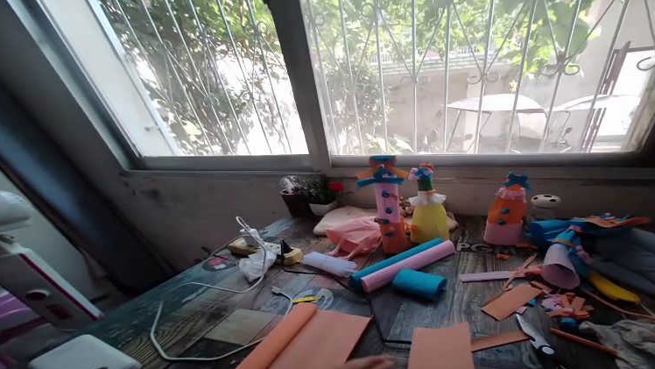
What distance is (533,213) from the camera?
0.609 meters

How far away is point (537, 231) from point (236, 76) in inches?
117.25

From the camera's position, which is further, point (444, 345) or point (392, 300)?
point (392, 300)

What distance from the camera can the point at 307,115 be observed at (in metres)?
0.927

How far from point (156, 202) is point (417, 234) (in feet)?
4.437

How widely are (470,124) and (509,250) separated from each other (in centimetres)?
342.5

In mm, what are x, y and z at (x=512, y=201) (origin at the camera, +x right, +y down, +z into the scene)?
(404, 41, 533)

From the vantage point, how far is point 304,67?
2.851ft

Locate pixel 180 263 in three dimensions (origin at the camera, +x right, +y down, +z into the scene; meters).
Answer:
(-0.815, 0.613, 1.727)

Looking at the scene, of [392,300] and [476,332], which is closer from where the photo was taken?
[476,332]

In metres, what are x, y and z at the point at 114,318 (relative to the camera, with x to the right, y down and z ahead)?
(-0.391, 0.339, 0.570)

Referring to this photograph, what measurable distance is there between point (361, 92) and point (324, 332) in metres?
3.974

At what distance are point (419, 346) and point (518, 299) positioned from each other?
0.226 meters

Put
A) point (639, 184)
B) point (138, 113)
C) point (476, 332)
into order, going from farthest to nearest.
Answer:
1. point (138, 113)
2. point (639, 184)
3. point (476, 332)

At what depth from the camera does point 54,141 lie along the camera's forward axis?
1541mm

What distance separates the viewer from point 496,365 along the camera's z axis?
0.267m

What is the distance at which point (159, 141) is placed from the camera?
164.5 cm

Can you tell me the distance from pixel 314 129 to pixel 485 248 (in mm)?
679

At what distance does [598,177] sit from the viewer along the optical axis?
0.585m

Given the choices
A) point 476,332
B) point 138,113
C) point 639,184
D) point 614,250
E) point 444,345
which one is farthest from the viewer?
point 138,113

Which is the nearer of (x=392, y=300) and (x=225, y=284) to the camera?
(x=392, y=300)

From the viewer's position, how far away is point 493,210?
0.561 m

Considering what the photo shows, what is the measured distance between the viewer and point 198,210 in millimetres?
1469
